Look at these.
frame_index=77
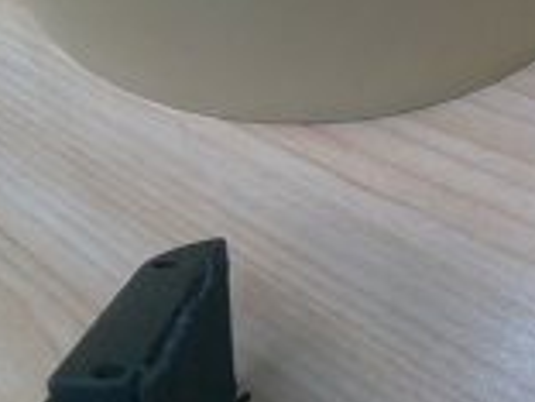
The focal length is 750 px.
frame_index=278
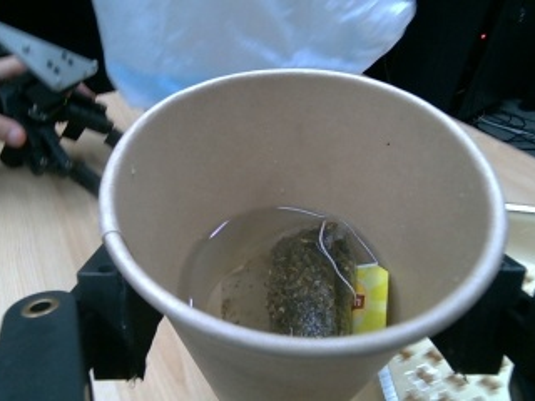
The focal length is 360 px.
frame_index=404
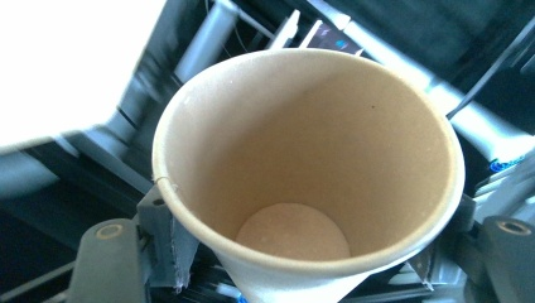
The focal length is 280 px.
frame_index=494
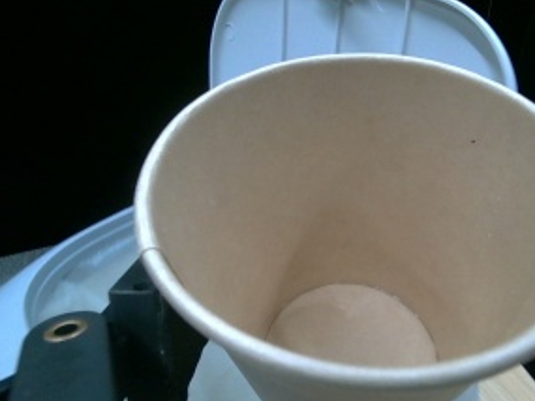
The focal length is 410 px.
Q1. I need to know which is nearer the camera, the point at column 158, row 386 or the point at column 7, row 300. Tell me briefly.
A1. The point at column 158, row 386 is nearer the lens.

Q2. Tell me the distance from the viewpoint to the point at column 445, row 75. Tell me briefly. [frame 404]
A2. Somewhere near 155 cm.

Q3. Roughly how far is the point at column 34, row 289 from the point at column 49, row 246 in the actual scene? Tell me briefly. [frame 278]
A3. I'd say 5 cm.

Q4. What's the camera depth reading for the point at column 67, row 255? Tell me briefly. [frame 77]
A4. Looks like 12 cm.

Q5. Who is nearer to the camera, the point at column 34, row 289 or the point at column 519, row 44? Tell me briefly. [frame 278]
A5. The point at column 34, row 289 is in front.

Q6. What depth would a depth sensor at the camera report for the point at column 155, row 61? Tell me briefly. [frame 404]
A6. I'd say 176 cm.

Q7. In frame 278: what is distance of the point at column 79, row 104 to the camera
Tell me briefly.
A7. I'd estimate 38 cm.

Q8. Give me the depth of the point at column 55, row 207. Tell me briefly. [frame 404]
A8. That's 109 cm.

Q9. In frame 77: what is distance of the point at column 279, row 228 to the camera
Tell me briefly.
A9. I'd estimate 12 cm.

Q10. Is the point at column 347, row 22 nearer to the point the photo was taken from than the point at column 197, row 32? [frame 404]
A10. yes

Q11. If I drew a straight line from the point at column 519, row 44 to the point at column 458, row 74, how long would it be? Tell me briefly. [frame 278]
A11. About 31 cm apart.

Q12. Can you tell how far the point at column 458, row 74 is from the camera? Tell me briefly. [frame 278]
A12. Maybe 159 cm.

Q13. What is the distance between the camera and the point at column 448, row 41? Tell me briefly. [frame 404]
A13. Estimated at 148 cm.

